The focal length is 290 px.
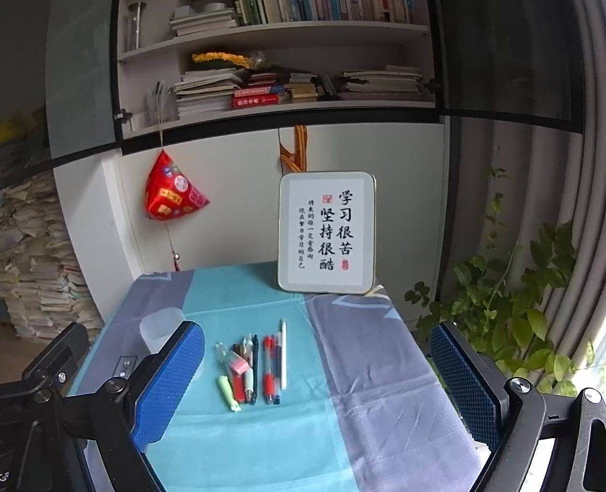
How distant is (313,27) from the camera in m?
0.704

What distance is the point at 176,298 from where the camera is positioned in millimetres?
597

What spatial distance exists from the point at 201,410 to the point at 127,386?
0.337m

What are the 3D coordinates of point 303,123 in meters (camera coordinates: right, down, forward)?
(-0.003, -0.354, 0.796)

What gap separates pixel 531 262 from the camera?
572mm

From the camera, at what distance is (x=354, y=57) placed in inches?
38.11

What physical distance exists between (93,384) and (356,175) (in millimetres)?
624

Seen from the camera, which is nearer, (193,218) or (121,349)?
(121,349)

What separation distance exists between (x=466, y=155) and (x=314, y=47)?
2.267 ft

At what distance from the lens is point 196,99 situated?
0.775 meters

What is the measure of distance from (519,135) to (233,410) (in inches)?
33.19

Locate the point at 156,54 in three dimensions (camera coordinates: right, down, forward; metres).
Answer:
(-0.478, -0.607, 0.706)

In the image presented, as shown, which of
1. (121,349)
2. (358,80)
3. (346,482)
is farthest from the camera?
(358,80)

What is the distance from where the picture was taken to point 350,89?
2.845ft

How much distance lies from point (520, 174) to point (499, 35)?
0.371 meters

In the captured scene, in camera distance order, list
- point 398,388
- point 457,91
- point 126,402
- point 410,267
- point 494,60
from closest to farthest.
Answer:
point 126,402
point 398,388
point 494,60
point 457,91
point 410,267

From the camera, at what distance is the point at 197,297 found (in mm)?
597

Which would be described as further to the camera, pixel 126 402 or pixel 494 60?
pixel 494 60

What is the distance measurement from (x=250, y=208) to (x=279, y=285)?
1.102ft

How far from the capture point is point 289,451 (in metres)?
0.282

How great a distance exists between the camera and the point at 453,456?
0.238 metres

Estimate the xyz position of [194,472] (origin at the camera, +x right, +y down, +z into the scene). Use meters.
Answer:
(-0.130, 0.264, 0.250)

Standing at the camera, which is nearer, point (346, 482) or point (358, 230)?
point (346, 482)
